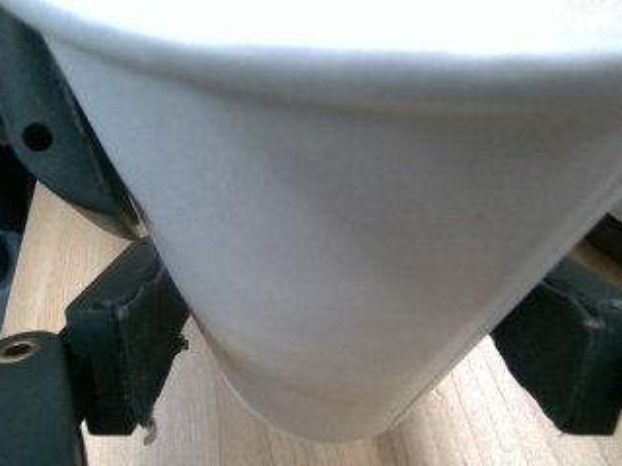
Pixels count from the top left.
Q1. At what distance from the camera does the spot at pixel 187,447 appear in mm? Just the number.
A1. 170

Q2. Find the depth of the spot at pixel 78,358. I need it in mm. Just the number.
A2. 68

Q3. i need the depth for the spot at pixel 383,439
I need it in mm. Just the number.
A3. 161

Q4. Give me the range from the camera to the spot at pixel 154,393. I need it in mm. Just the number.
A4. 79

Q5. How far away does the spot at pixel 607,179 sit from the point where this was shot in mm? Just the number.
A5. 46

Q6. Find the distance between the spot at pixel 129,251 and the camera. I need it in mm. Just the number.
A6. 88

Q7. Compute the norm of the vector from the spot at pixel 154,393 to the spot at pixel 226,342. I need it in mm. Just the number.
A7. 17

Q8. How far into the scene is the spot at pixel 226,342, counting from the camera in mm? Just the number.
A8. 78

